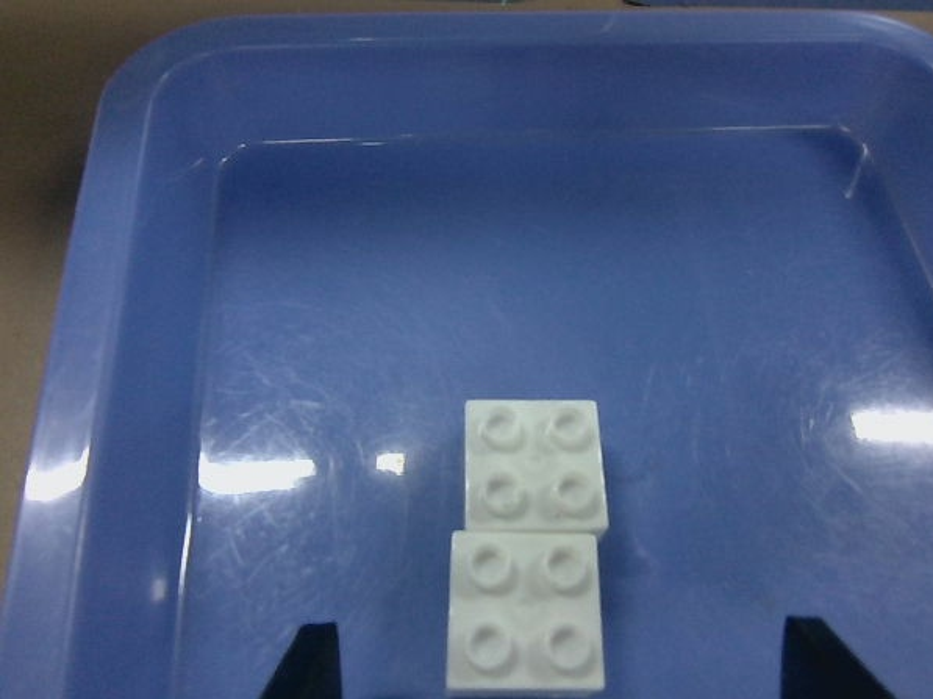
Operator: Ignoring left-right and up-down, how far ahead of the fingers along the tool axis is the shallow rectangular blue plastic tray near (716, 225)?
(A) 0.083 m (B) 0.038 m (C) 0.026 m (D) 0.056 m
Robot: A
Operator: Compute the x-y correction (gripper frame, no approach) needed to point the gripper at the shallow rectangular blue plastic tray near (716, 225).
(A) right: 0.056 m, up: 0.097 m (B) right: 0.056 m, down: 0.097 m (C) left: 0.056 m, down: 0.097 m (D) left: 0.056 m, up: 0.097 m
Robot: A
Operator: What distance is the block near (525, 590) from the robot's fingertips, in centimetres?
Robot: 1.5 cm
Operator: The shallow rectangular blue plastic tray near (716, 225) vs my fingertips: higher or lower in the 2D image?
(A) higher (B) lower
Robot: A
